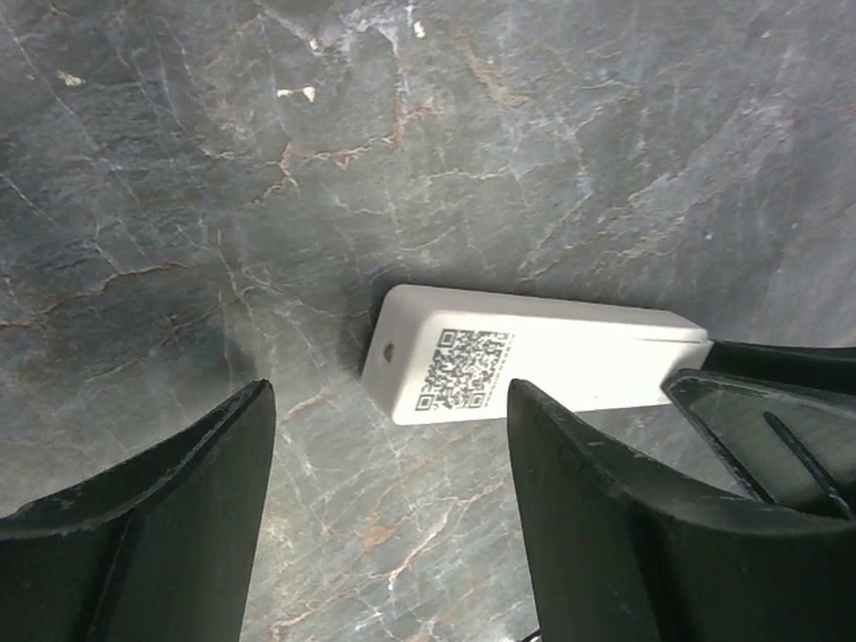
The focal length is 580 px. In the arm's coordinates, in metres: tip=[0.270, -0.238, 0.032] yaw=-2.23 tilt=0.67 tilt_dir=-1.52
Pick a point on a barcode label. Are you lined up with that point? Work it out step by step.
Barcode label: at (468, 360)
Spot straight below the gripper: (374, 381)
Gap right in the picture ≈ 0.025 m
Gap up in the picture ≈ 0.002 m
Picture right, in the arm's axes = (cos(yaw), sin(yaw)) = (cos(-2.23), sin(-2.23)) = (-0.612, -0.790)
Picture up, in the arm's axes = (-sin(yaw), cos(yaw)) = (0.790, -0.612)
Move = gap right × picture right + gap up × picture up = 0.025 × (-0.612, -0.790) + 0.002 × (0.790, -0.612) = (-0.014, -0.021) m
New position = tip + move = (0.270, -0.238) + (-0.014, -0.021) = (0.256, -0.259) m
Distance to move = √((-0.014)² + (-0.021)²) = 0.025 m
Lined up (within 0.02 m)? 0.025 ≥ 0.02, so no
